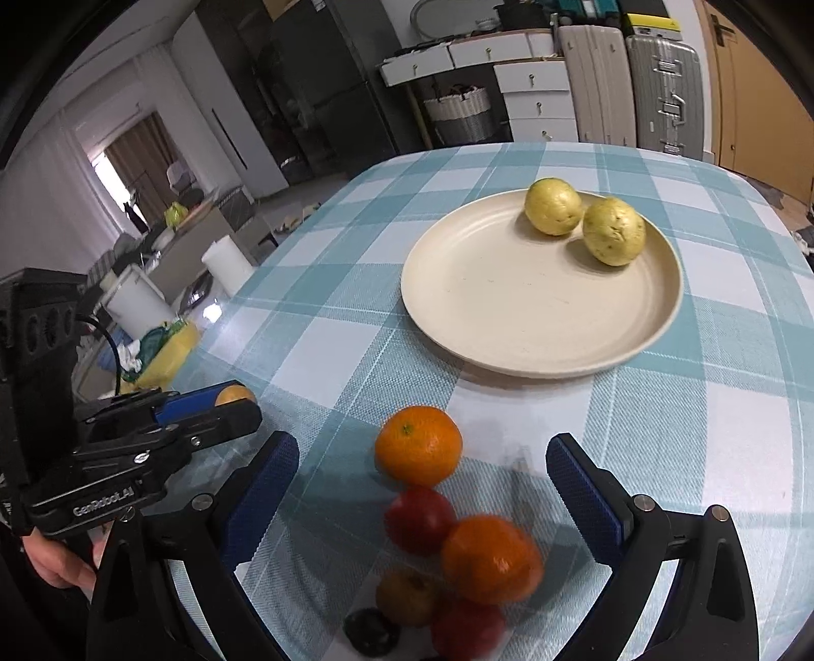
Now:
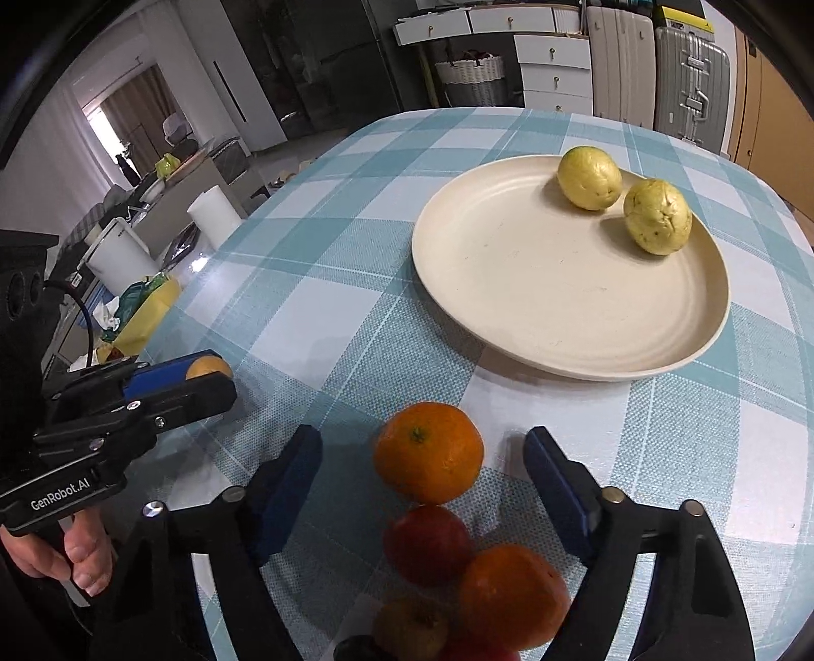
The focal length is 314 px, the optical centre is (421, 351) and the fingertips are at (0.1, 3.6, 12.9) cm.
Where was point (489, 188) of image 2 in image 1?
[467, 227]
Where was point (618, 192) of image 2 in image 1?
[579, 215]
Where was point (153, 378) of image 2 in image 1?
[184, 404]
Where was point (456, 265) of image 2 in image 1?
[439, 297]
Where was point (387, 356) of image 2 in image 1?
[387, 377]
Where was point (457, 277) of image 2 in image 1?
[440, 307]
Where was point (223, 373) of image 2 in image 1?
[249, 399]
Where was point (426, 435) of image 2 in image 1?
[412, 430]
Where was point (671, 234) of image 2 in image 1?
[623, 245]
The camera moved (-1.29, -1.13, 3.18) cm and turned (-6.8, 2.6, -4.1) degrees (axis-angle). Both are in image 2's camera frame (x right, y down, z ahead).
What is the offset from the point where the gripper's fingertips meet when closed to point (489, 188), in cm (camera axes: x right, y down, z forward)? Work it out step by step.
Match in image 1: (467, 227)
Lens distortion: too large to triangulate
Estimated depth ≈ 20.2 cm
Right of the camera ≈ 4.9 cm
Down from the camera ≈ -11.9 cm
From the fingertips = (right, down, depth) − fingertips = (4.9, -11.9, 20.2) − (0.1, 3.6, 12.9) = (4.8, -15.5, 7.3) cm
Between the fingers? no
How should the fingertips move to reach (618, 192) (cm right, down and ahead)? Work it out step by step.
Match in image 1: (579, 215)
Lens distortion: too large to triangulate
Estimated depth ≈ 15.1 cm
Right of the camera ≈ 12.6 cm
Down from the camera ≈ -10.2 cm
From the fingertips = (right, down, depth) − fingertips = (12.6, -10.2, 15.1) − (0.1, 3.6, 12.9) = (12.5, -13.8, 2.2) cm
Between the fingers? no
